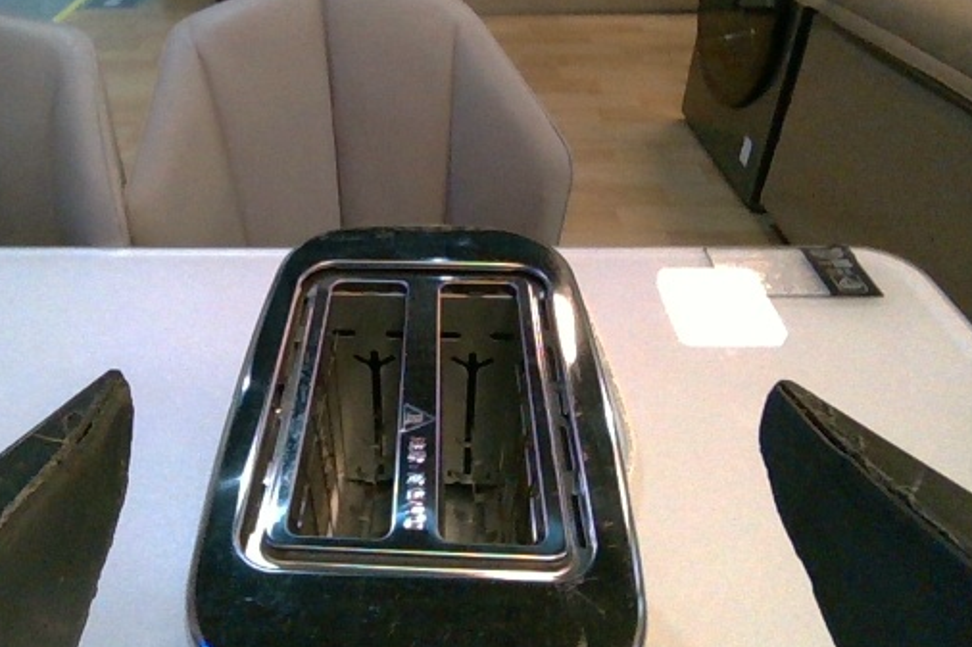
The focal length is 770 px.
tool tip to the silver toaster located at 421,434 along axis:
14 centimetres.
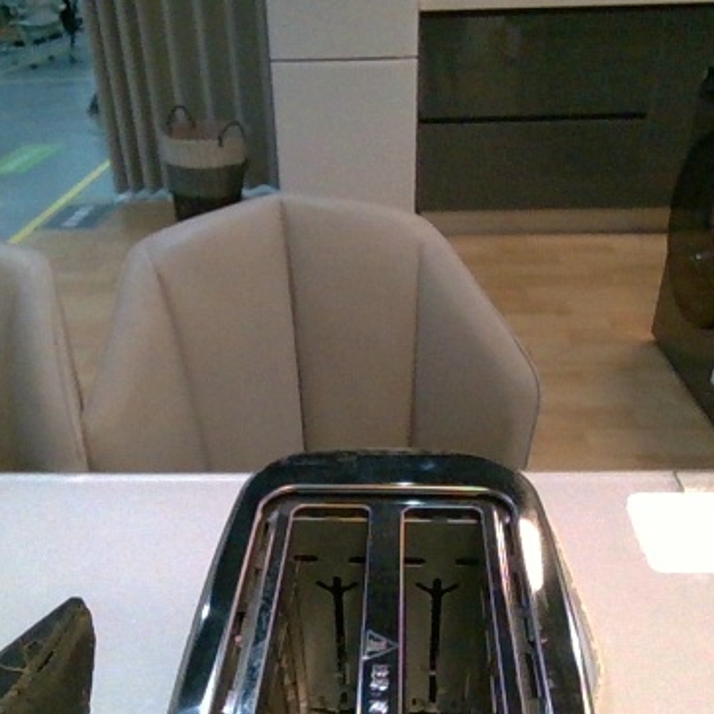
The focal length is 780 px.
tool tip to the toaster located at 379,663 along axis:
14 centimetres.
